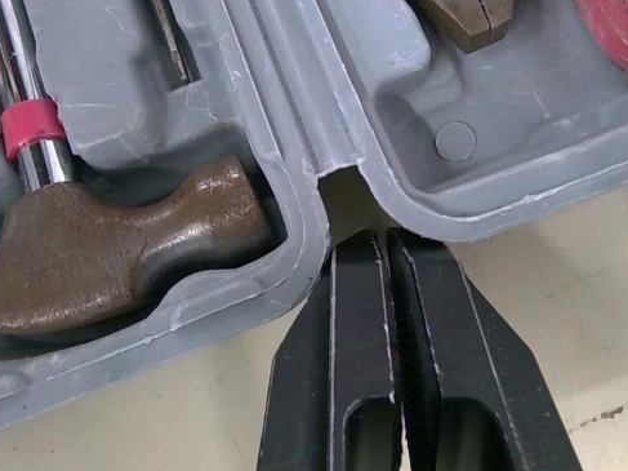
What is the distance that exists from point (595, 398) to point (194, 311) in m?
0.081

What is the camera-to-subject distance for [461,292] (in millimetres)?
75

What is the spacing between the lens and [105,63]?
0.097 meters

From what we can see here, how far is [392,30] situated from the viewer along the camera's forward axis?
3.57 inches

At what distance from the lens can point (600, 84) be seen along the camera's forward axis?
3.84 inches

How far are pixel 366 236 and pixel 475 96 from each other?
0.038m

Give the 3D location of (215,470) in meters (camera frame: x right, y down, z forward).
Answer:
(-0.020, 0.049, 0.107)

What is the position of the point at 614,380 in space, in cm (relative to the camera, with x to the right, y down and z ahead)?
(6.1, 2.9, 10.0)

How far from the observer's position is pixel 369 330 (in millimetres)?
67

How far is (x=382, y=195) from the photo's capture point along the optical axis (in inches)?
3.26

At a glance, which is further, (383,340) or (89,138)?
(89,138)

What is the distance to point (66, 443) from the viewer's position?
0.110 meters

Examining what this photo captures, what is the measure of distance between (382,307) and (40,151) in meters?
0.072

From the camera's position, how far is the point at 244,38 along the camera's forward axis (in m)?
0.090

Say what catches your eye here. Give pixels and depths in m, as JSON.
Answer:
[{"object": "hammer", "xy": [89, 261], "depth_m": 0.089}]

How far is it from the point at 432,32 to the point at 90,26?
0.221ft
